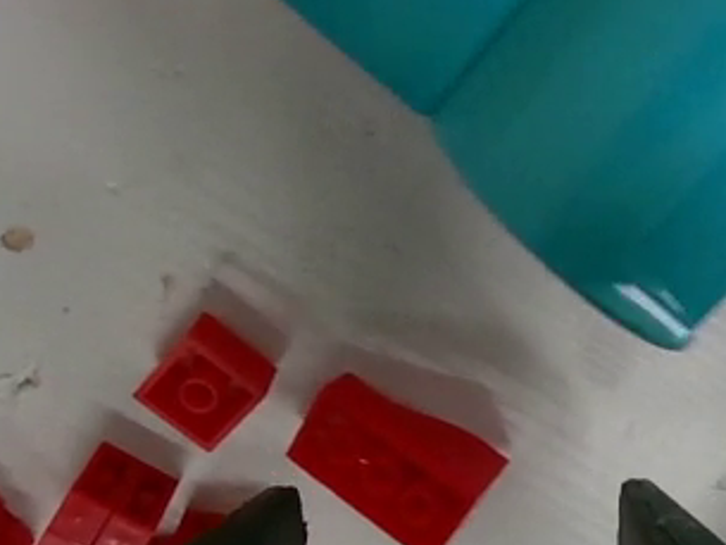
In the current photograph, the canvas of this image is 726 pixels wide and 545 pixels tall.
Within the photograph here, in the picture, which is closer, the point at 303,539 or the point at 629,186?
the point at 629,186

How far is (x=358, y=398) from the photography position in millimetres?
160

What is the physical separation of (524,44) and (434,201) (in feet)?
0.200

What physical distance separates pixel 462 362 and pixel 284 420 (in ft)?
0.111

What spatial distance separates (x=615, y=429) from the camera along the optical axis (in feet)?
0.529

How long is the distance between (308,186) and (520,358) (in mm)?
45

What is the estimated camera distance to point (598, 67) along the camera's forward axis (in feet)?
0.276

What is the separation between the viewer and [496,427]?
6.45 inches

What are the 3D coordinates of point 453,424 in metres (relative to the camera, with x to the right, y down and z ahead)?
(0.016, 0.027, 0.164)

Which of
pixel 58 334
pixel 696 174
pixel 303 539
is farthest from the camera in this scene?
pixel 58 334

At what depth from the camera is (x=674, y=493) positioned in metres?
0.165

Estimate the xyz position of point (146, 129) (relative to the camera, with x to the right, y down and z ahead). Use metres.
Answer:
(-0.032, -0.021, 0.152)

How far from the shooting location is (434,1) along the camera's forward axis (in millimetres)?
93

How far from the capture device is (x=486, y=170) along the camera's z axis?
9.0 centimetres

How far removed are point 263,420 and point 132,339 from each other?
0.085 feet

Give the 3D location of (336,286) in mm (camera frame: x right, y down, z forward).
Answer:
(-4, 3, 158)

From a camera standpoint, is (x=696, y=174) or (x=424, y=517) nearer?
(x=696, y=174)

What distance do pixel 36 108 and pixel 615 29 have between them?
0.099 m

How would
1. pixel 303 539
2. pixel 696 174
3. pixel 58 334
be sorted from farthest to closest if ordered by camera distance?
pixel 58 334 → pixel 303 539 → pixel 696 174

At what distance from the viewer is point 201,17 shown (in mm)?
144

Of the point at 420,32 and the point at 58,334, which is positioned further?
the point at 58,334

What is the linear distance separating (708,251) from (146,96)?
8.9 cm

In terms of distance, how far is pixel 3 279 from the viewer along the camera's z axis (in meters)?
0.165
